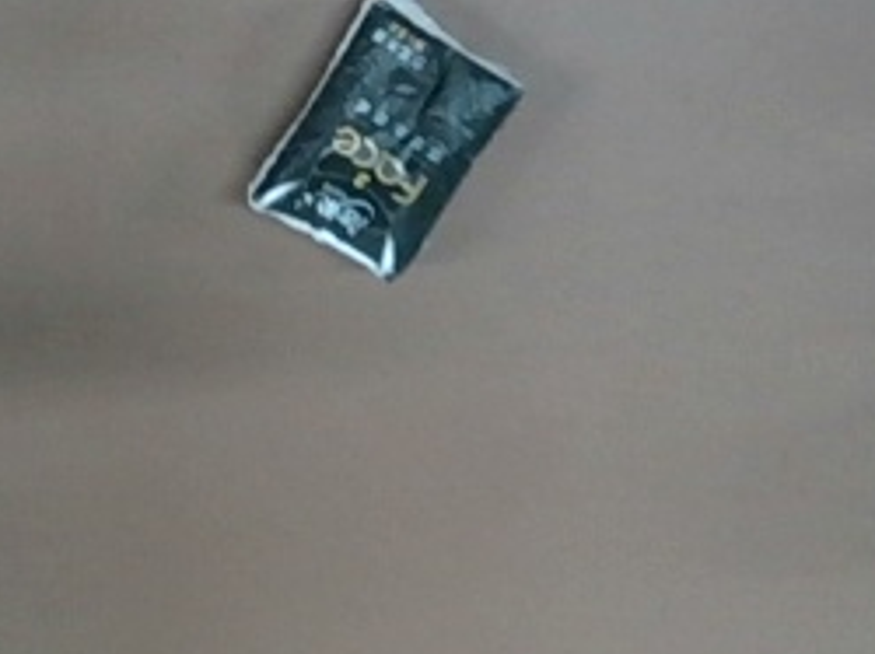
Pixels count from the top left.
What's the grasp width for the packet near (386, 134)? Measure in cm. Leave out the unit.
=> 5.3
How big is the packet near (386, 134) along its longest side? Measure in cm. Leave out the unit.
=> 7.4
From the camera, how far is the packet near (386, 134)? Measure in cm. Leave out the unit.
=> 40.7
